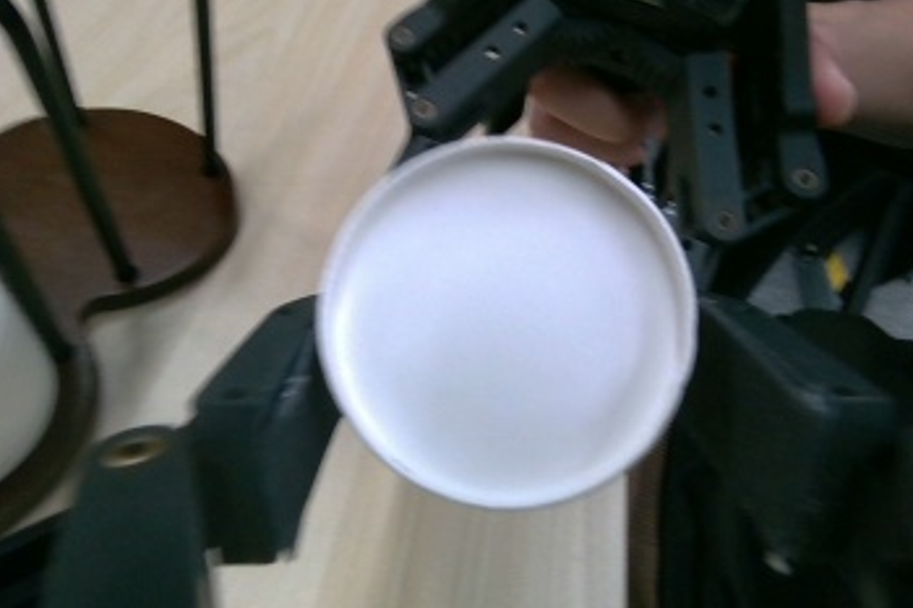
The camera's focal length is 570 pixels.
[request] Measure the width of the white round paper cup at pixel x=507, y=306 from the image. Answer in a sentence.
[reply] The white round paper cup at pixel x=507, y=306 is roughly 5.8cm across.
